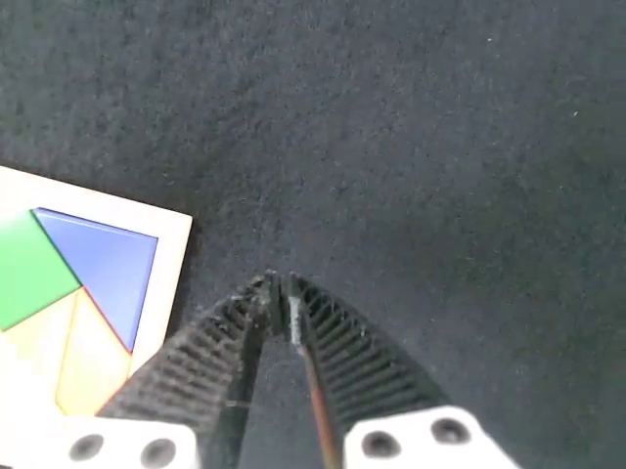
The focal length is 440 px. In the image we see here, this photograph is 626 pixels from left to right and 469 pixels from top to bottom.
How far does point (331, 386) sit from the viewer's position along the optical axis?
90mm

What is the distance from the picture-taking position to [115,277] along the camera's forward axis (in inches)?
6.96

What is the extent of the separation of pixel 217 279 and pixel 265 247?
0.02 m

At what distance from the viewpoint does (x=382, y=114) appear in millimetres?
183

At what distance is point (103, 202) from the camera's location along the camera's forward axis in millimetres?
174

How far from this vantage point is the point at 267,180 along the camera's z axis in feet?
0.60

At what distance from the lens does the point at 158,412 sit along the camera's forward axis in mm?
82

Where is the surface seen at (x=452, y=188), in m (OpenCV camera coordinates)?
(0.062, -0.017, 0.189)

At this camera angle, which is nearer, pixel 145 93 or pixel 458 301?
pixel 145 93

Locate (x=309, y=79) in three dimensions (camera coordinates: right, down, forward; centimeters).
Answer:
(0.1, -6.0, 17.9)

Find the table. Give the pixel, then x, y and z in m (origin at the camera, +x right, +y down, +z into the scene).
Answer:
(439, 147), at (0.056, -0.034, 0.187)

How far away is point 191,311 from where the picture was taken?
186 millimetres

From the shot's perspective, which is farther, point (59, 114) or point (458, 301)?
point (458, 301)

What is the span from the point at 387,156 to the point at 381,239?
0.04 metres

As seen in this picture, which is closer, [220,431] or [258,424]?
[220,431]

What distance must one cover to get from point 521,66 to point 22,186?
0.676ft

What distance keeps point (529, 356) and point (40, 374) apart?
0.683 ft

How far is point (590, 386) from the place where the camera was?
206 millimetres
